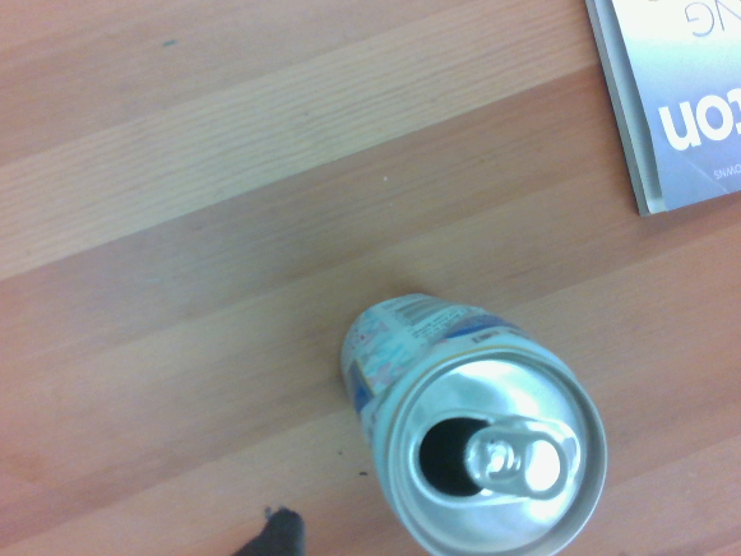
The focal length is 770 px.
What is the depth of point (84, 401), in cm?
32.1
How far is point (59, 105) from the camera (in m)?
0.324
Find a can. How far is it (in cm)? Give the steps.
Pixel: (484, 431)
Edges: (373, 461), (582, 388)
Span in pixels = √((582 - 373)² + (461 - 388)²) = 221 px
Physical span ≈ 5.7 cm
Distance from the camera = focal length · physical span / span in pixels = 770 · 5.7 / 221 = 19.9 cm
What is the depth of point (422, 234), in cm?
33.5
